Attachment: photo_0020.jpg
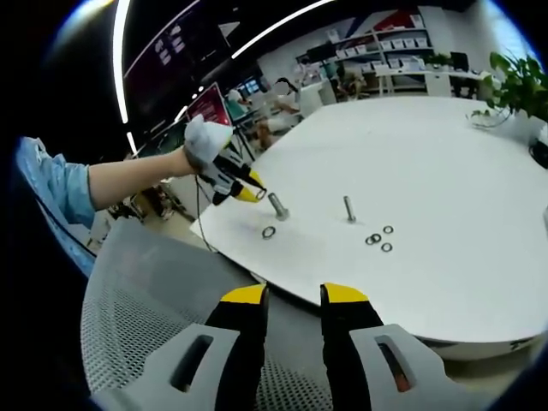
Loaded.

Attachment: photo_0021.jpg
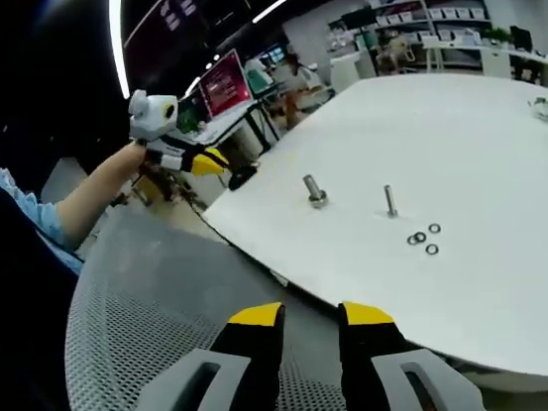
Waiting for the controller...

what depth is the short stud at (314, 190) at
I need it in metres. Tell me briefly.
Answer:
Around 0.389 m.
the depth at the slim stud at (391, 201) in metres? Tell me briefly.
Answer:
Looks like 0.280 m.
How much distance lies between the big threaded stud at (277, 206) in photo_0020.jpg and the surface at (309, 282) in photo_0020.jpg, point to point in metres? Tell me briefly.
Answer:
About 0.195 m, straight-line.
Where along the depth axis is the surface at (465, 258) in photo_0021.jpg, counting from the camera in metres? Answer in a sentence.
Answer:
The camera is 0.181 m from the surface at (465, 258) in photo_0021.jpg.
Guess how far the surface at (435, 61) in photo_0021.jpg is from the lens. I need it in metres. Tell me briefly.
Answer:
Maybe 2.247 m.
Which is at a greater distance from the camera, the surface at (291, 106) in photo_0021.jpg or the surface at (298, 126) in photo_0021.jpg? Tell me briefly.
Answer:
Looks like the surface at (291, 106) in photo_0021.jpg.
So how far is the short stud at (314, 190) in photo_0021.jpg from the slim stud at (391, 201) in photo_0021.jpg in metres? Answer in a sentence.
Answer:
The distance is about 0.148 m.
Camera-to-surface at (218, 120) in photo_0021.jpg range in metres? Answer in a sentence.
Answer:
Its depth is about 0.920 m.
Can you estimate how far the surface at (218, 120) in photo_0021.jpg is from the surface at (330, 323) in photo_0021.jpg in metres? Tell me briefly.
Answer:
roughly 0.947 m
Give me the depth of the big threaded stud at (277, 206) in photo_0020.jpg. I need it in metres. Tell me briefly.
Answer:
Close to 0.414 m.
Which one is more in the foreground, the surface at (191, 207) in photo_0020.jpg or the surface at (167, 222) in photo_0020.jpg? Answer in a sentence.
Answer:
The surface at (191, 207) in photo_0020.jpg is nearer the lens.
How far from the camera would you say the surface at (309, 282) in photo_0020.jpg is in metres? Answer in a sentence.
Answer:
Its depth is about 0.275 m.
